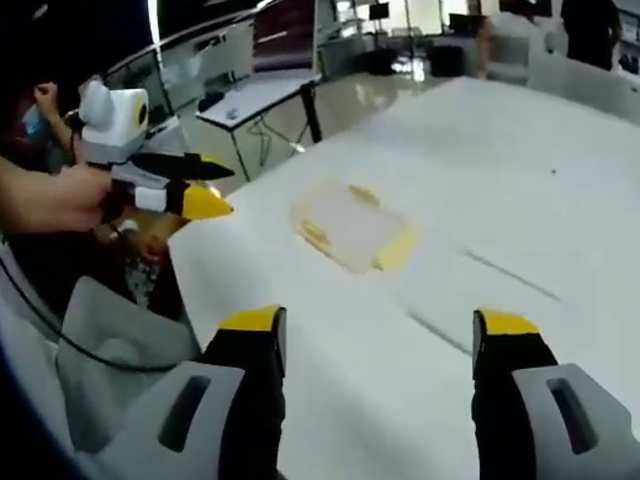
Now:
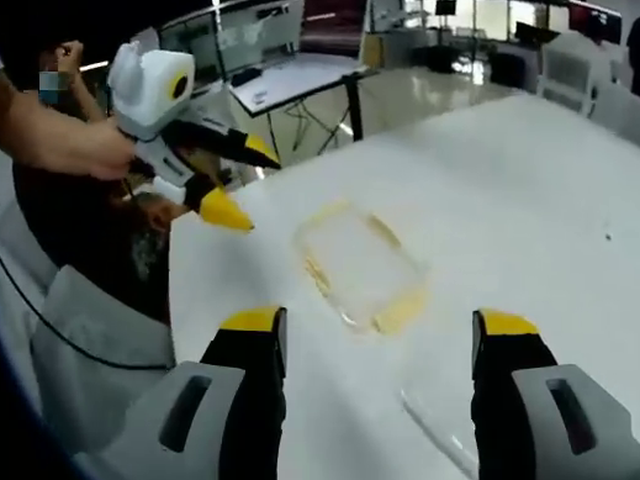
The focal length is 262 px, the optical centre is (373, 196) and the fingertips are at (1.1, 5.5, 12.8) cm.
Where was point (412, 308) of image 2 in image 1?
[403, 249]
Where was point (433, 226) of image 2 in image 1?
[406, 188]
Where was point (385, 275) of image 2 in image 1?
[374, 229]
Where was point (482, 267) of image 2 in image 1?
[455, 212]
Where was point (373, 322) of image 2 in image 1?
[371, 264]
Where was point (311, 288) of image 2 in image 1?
[313, 251]
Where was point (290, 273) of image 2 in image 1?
[292, 243]
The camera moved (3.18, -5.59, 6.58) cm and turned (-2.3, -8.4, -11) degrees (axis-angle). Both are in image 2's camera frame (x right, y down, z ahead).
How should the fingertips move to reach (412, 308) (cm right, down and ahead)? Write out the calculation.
Same point in image 1: (403, 249)
Lens distortion: too large to triangulate
Depth ~ 25.4 cm
Right of the camera ~ 4.1 cm
Down from the camera ~ 11.8 cm
From the fingertips = (right, down, depth) - fingertips = (4.1, 11.8, 25.4) - (1.1, 5.5, 12.8) = (3.0, 6.3, 12.6) cm
Between the fingers? no
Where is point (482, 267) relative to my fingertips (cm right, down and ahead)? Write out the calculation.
Same point in image 1: (455, 212)
Lens distortion: too large to triangulate
Depth ~ 28.6 cm
Right of the camera ~ 13.0 cm
Down from the camera ~ 8.5 cm
From the fingertips = (right, down, depth) - fingertips = (13.0, 8.5, 28.6) - (1.1, 5.5, 12.8) = (11.9, 3.0, 15.8) cm
Between the fingers? no
